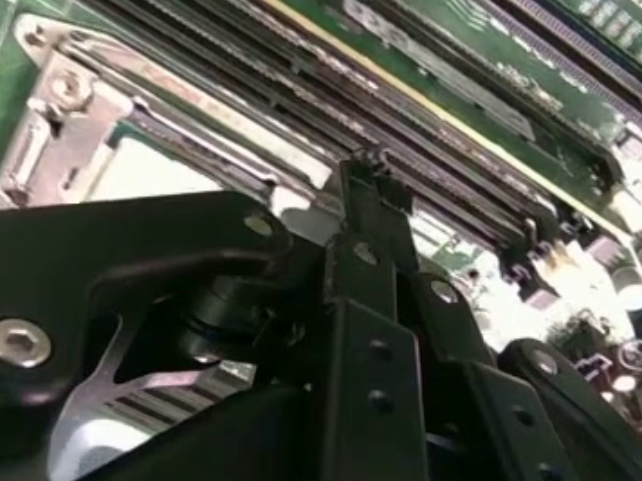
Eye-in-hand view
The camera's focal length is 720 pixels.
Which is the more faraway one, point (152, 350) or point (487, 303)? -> point (487, 303)
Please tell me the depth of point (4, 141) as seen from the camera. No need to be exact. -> 18 cm
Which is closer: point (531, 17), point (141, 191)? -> point (531, 17)
